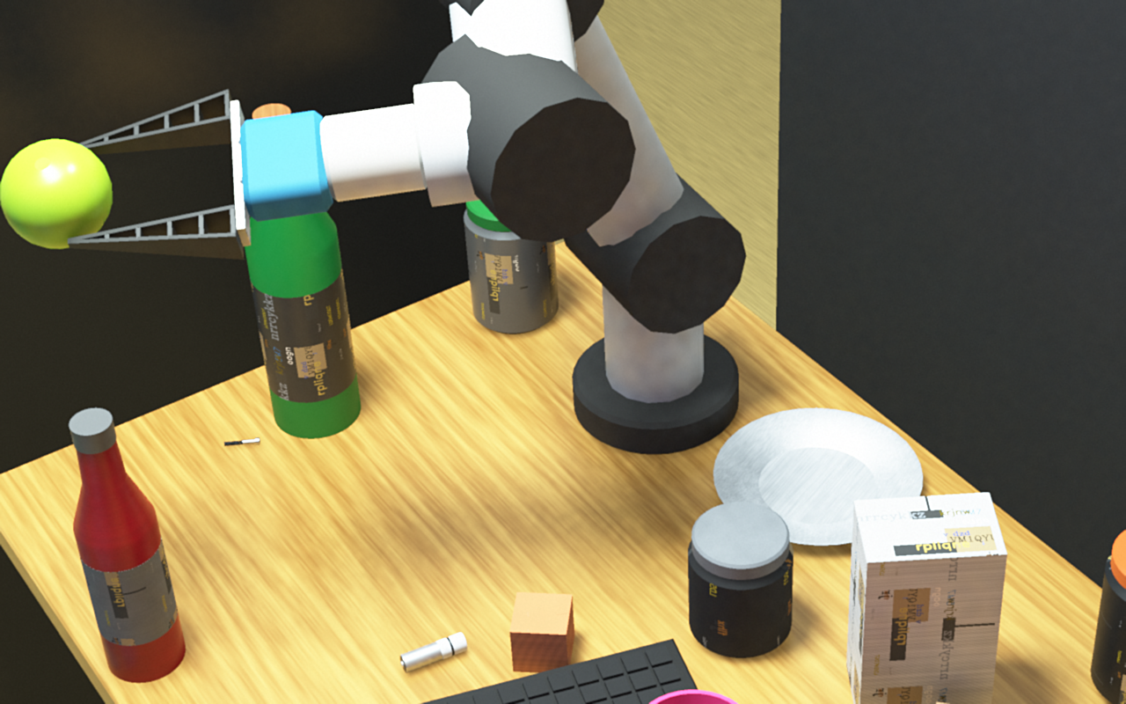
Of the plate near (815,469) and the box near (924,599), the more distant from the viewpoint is the plate.
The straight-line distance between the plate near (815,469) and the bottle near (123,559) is 1.9ft.
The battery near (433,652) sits 5.2ft from the camera.
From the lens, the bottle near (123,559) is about 5.0ft away.
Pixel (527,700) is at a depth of 5.1ft.
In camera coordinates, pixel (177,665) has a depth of 5.3ft.
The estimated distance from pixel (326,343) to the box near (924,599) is 1.9ft.
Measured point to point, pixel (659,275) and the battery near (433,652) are 1.1ft apart.
